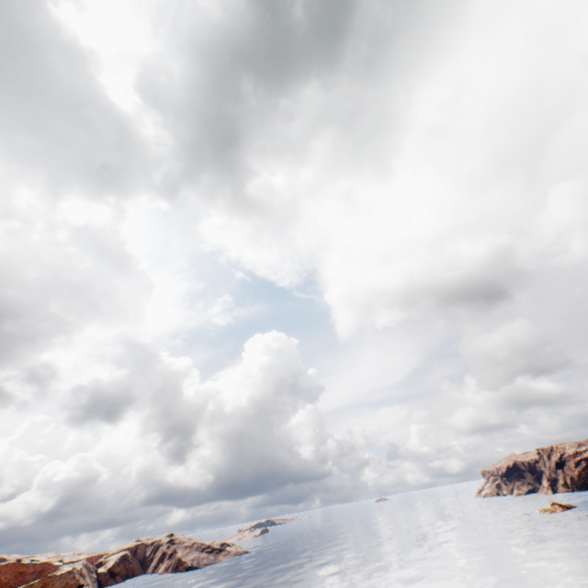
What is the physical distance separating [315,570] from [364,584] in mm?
21741

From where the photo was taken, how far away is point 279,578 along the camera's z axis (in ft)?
210

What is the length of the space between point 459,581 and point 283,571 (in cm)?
4480

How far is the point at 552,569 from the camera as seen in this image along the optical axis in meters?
40.4

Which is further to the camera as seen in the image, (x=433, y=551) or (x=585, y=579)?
(x=433, y=551)

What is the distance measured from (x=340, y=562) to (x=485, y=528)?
125 feet

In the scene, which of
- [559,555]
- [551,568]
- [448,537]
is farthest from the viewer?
[448,537]

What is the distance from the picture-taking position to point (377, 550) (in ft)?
238

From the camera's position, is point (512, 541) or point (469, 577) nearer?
point (469, 577)

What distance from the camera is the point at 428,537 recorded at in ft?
250

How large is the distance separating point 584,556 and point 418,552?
31.1 meters

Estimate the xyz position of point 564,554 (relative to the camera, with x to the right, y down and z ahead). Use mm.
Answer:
(41500, 39950, 45094)

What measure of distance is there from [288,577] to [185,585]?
106 ft

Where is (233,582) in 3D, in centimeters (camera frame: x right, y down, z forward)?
(-1396, 6702, 6819)

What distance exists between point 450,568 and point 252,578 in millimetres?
46328

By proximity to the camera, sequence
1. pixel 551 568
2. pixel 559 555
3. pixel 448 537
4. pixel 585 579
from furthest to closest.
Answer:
pixel 448 537 > pixel 559 555 > pixel 551 568 > pixel 585 579

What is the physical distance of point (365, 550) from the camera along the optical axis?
247ft

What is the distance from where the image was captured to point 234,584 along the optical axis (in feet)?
217

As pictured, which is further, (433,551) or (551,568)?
(433,551)

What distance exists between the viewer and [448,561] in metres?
52.7

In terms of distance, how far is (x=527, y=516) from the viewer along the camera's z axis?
78.8 metres

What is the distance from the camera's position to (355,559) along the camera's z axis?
67.7 meters

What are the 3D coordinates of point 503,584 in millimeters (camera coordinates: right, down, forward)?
(27260, 37924, 38344)
